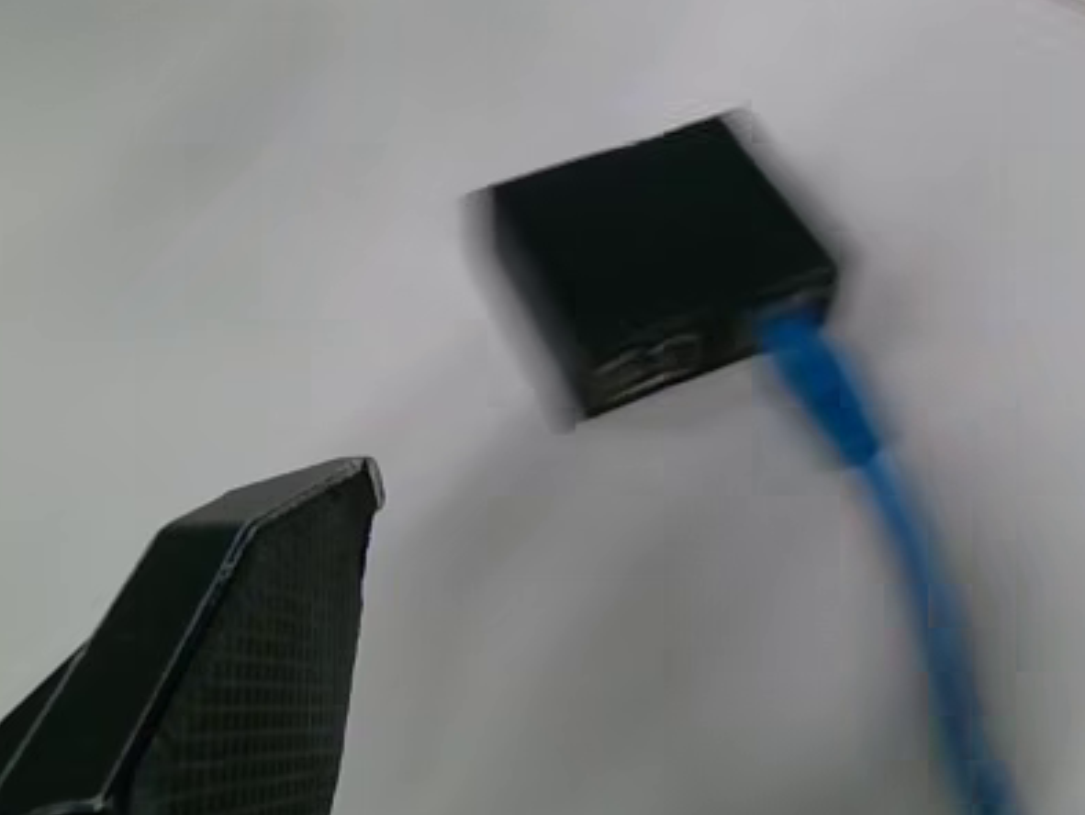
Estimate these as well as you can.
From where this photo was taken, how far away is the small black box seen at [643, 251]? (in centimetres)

19.0 centimetres.

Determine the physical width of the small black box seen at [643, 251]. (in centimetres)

5.1 centimetres.

